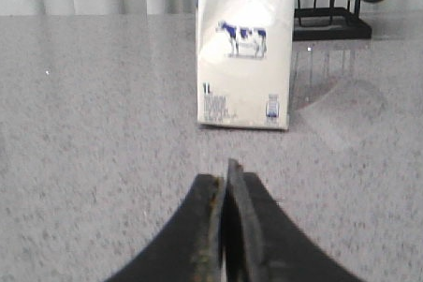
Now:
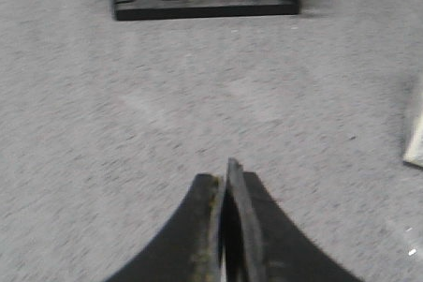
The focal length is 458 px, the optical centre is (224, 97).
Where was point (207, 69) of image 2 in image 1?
hidden
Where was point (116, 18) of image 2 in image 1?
hidden
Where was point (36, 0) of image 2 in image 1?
[136, 34]
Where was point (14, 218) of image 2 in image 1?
[122, 151]
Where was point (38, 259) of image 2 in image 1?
[143, 175]
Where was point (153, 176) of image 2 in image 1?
[240, 130]
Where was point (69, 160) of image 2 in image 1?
[167, 120]
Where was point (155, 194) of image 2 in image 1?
[244, 140]
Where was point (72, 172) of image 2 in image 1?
[170, 127]
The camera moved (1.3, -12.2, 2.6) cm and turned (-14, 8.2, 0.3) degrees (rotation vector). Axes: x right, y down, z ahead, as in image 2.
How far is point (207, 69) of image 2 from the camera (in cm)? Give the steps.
In image 1: hidden, so can't triangulate
Estimated depth ~ 45.7 cm
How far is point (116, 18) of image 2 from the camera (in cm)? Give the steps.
In image 1: hidden, so can't triangulate
Estimated depth ~ 52.6 cm
